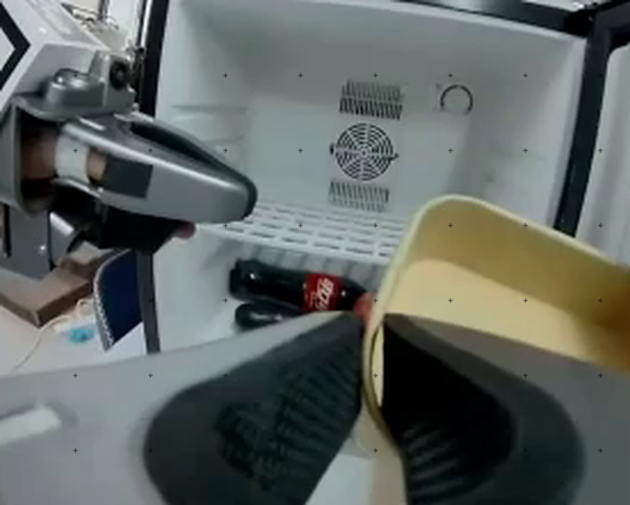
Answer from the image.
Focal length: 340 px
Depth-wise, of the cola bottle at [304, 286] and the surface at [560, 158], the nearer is the surface at [560, 158].
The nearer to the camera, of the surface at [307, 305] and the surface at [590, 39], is the surface at [590, 39].
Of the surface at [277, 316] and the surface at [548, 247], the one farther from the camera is the surface at [277, 316].
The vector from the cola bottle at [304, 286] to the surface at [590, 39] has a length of 46.4 centimeters.
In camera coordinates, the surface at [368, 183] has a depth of 49.2 centimeters.
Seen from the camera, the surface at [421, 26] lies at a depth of 25.2 centimeters.
